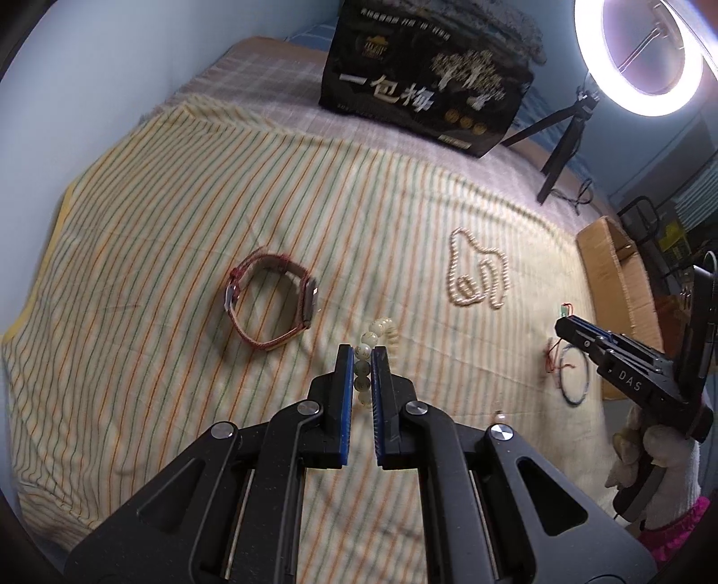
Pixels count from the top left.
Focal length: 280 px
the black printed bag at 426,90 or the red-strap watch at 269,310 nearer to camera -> red-strap watch
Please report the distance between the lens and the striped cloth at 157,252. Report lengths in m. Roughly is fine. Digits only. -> 0.16
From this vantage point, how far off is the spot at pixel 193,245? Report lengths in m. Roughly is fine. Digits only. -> 0.17
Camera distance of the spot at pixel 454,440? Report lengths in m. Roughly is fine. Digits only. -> 0.06
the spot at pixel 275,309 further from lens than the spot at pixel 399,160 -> Nope
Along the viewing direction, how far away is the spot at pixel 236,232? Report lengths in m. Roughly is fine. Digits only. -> 0.19
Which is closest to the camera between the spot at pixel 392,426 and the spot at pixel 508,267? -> spot at pixel 392,426
